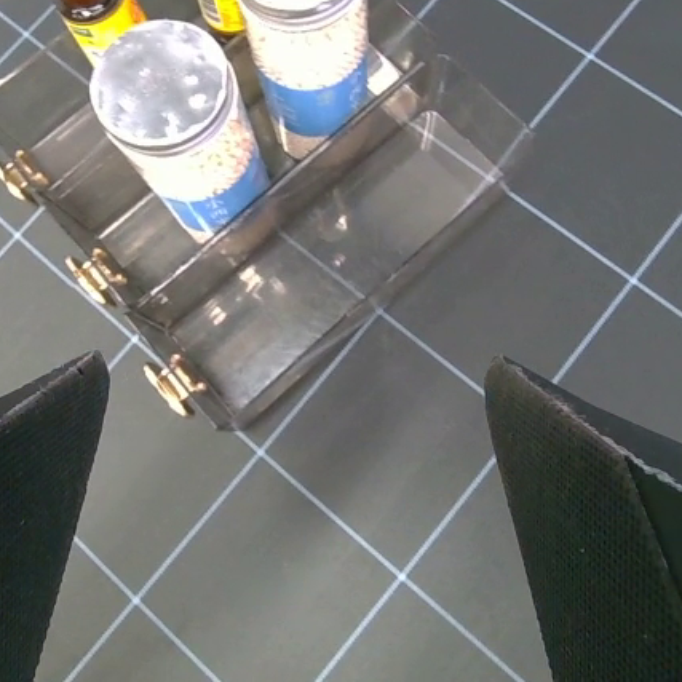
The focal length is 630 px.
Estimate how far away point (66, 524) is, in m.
0.125
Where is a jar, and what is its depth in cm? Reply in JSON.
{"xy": [166, 103], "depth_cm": 24.7}
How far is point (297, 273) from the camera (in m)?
0.383
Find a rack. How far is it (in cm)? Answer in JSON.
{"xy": [241, 310], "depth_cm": 38.1}
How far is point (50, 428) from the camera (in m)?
0.118
